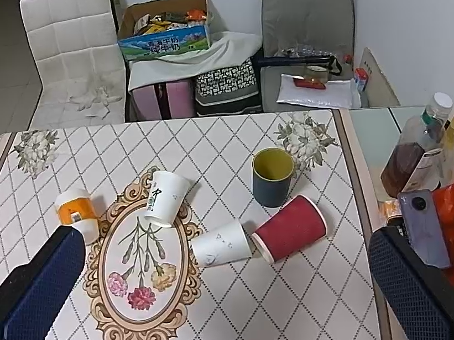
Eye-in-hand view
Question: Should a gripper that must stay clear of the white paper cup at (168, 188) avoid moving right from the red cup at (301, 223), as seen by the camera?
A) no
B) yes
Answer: A) no

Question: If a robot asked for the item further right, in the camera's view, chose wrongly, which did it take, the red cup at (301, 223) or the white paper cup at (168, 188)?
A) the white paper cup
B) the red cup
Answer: A) the white paper cup

